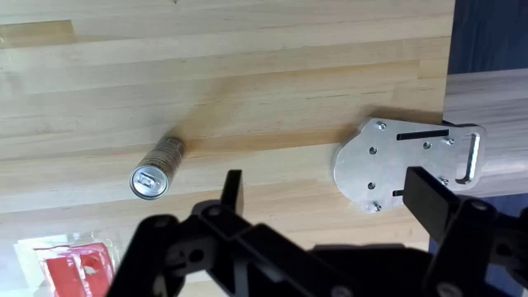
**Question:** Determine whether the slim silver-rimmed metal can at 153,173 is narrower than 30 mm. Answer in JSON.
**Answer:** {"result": false}

